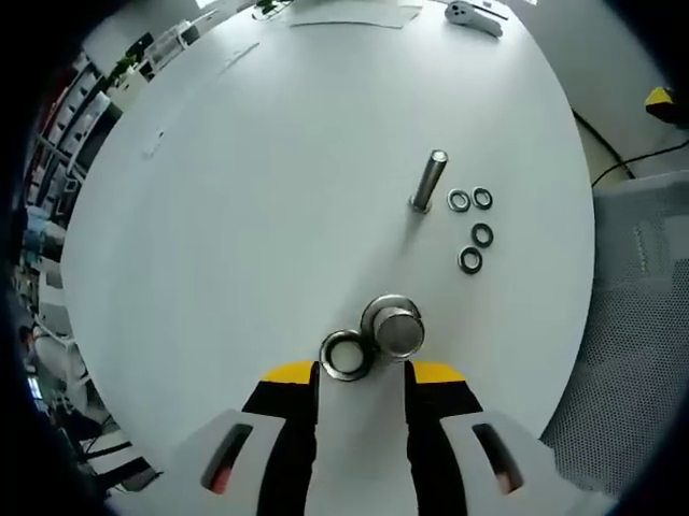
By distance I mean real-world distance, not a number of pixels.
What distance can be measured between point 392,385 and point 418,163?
172 millimetres

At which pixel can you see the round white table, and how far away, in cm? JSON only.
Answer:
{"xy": [269, 194], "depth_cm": 17.5}

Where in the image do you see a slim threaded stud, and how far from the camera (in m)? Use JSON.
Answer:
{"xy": [429, 181], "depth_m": 0.124}

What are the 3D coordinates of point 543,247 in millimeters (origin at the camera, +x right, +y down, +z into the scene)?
(165, -12, 150)

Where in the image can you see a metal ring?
(347, 355)

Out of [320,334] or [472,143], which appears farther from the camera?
[472,143]

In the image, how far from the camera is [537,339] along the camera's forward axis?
13.6 centimetres

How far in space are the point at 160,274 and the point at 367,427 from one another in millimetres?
238

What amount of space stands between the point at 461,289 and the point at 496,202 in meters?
0.08

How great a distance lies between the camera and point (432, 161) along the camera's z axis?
10.6 cm

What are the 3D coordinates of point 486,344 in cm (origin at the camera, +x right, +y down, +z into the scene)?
(9.6, 6.1, 14.0)

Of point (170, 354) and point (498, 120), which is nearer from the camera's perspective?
point (170, 354)

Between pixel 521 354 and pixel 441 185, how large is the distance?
153 millimetres

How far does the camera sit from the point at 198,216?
6.99 inches

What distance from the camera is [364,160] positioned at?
175 millimetres

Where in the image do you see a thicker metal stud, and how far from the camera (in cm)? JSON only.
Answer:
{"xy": [394, 329], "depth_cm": 8.3}

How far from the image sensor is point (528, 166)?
16.6 cm

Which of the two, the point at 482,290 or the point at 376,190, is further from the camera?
the point at 376,190

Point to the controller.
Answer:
[474,15]

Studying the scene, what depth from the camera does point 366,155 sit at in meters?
0.18

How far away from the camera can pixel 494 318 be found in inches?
5.64

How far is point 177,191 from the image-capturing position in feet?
0.62
